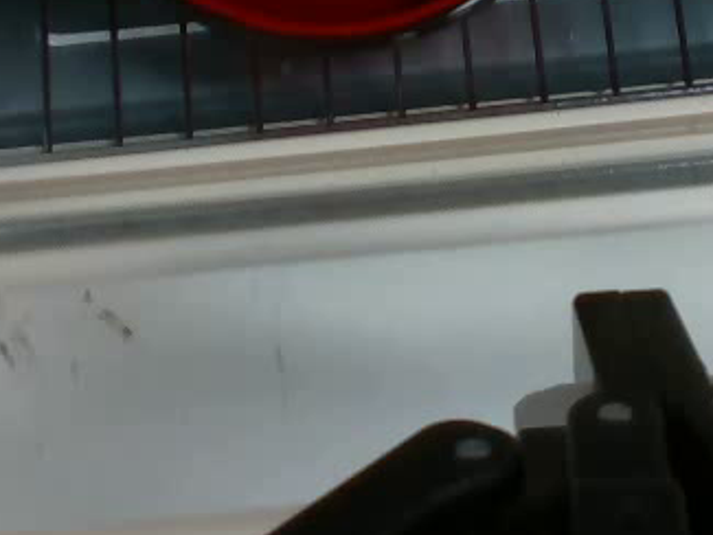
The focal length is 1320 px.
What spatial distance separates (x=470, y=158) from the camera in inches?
17.28

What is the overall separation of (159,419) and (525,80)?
0.179 meters

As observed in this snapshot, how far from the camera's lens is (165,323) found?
487mm

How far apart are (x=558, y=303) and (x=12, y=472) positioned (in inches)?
8.00

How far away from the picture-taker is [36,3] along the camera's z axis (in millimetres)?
494

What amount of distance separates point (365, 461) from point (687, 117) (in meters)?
0.163

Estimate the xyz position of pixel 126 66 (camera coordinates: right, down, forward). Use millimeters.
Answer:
(-84, -74, 490)

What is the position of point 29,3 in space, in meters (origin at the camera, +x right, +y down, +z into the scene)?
(-0.120, -0.098, 0.494)

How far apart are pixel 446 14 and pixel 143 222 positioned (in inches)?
6.10

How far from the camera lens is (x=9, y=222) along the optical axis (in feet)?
1.555

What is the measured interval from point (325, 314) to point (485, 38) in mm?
116

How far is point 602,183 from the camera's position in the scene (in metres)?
0.460

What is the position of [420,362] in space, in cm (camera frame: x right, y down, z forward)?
(2.3, 3.4, 47.4)

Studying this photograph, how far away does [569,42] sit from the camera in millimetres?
474

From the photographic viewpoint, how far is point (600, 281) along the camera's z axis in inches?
18.57

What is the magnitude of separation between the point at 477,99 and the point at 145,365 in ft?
0.503

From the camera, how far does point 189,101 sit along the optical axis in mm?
485

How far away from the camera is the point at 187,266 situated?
48.9 centimetres
